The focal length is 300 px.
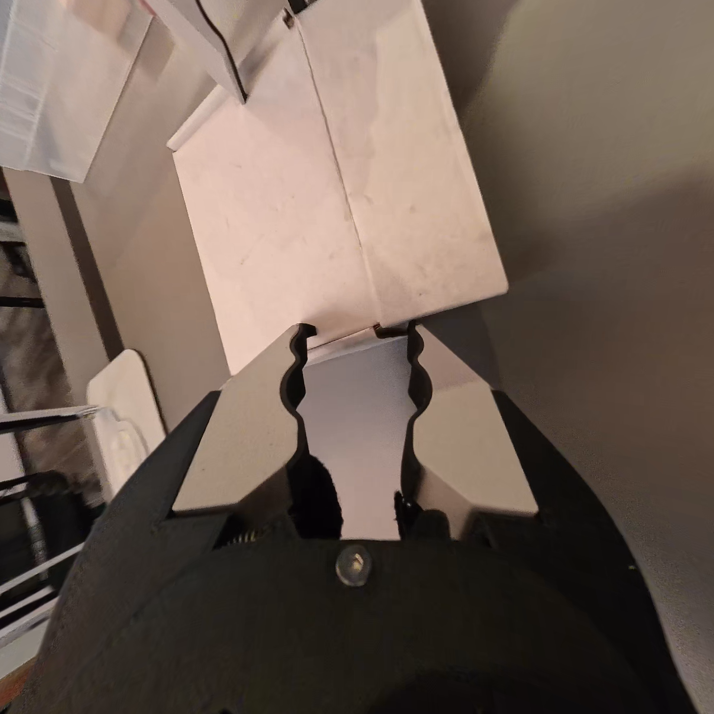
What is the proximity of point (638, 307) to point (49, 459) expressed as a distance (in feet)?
13.846

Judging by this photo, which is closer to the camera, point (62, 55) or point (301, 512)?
point (301, 512)

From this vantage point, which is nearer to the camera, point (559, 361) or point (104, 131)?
point (559, 361)

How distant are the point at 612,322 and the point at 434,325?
7.8cm

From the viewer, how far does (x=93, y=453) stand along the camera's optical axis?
1.387 ft

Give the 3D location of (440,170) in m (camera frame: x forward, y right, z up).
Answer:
(0.117, 0.033, 0.073)

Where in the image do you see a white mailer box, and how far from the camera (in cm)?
(309, 216), 14.3 cm

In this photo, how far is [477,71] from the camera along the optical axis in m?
0.148

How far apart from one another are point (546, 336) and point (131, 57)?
0.430 metres

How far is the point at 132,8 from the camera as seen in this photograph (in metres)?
0.254

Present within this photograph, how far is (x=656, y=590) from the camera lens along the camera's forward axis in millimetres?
132

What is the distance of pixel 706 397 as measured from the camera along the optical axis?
0.389 ft

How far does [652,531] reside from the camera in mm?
131

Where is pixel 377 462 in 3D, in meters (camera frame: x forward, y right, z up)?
(0.196, 0.014, -0.069)

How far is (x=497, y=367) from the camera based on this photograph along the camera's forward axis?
6.13 inches

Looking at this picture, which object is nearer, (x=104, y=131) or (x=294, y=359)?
(x=294, y=359)

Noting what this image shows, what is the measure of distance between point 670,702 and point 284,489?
67 millimetres

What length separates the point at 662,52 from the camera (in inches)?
4.57

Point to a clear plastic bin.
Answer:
[58, 85]
